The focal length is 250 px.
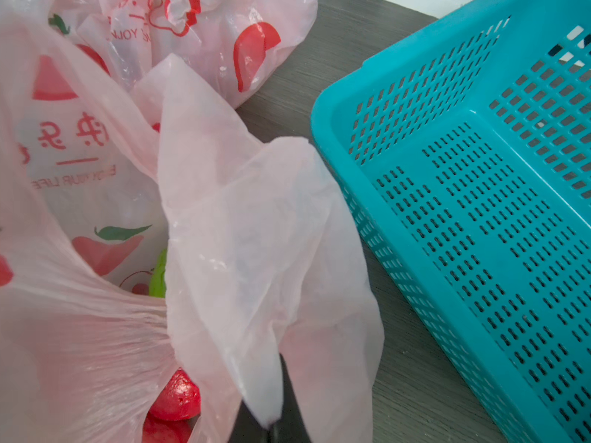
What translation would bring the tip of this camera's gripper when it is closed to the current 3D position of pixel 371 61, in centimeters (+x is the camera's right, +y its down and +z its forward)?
(6.1, -15.6, 8.6)

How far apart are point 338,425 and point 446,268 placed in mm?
222

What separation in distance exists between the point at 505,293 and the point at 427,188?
0.111 meters

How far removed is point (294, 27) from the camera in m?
0.209

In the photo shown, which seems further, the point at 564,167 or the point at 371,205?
the point at 564,167

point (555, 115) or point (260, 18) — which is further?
point (555, 115)

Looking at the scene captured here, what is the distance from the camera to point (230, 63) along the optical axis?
203 mm

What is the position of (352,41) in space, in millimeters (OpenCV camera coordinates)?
(73, -219, 334)

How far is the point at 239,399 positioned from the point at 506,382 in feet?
0.403

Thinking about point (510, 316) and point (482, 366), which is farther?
point (510, 316)

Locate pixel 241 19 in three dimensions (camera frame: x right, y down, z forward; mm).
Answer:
(-43, -147, 192)

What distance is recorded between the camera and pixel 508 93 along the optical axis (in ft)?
0.932

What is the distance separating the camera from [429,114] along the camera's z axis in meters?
0.267

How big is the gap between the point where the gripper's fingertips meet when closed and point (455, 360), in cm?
17.5

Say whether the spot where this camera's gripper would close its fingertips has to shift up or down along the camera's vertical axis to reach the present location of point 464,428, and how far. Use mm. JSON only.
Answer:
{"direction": "down", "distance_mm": 101}

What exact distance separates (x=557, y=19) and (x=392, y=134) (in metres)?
0.148

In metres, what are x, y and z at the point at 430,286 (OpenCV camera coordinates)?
(0.067, 0.030, 0.131)

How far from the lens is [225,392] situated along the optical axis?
0.217ft

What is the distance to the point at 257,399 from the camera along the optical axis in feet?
0.203

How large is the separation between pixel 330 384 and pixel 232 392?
29 mm

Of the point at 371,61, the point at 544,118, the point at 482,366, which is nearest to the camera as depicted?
the point at 482,366

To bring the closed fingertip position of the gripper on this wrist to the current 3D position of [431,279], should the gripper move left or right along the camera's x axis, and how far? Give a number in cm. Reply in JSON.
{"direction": "right", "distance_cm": 7.6}

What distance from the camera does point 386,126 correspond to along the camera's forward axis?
23.2 centimetres

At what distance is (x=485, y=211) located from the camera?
0.268m

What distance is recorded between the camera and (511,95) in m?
0.277

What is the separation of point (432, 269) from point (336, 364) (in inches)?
2.99

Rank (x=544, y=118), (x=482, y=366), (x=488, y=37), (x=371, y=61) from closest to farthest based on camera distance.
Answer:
1. (x=482, y=366)
2. (x=371, y=61)
3. (x=488, y=37)
4. (x=544, y=118)
